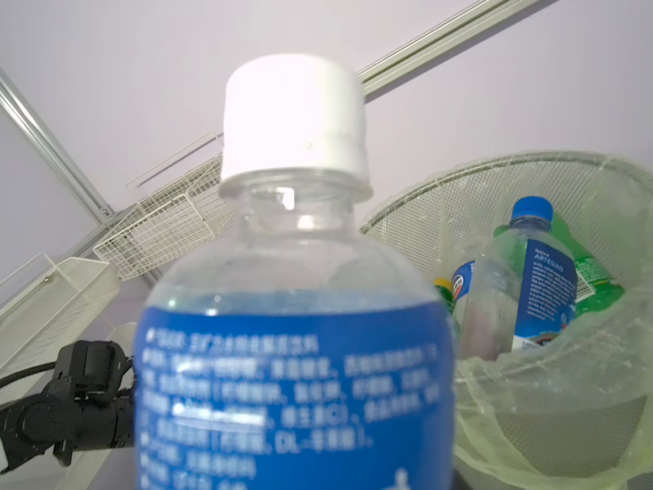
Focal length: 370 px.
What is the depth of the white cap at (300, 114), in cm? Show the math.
Physical span ~ 2.1 cm
Edge pixels: (296, 168), (305, 54)
Span in pixels = sqrt((305 - 296)**2 + (168 - 54)**2) = 114 px
Distance from the camera = focal length * physical span / span in pixels = 370 * 2.1 / 114 = 6.8 cm
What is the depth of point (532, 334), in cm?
25.2
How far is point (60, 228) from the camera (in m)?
0.79
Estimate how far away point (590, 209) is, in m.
0.32
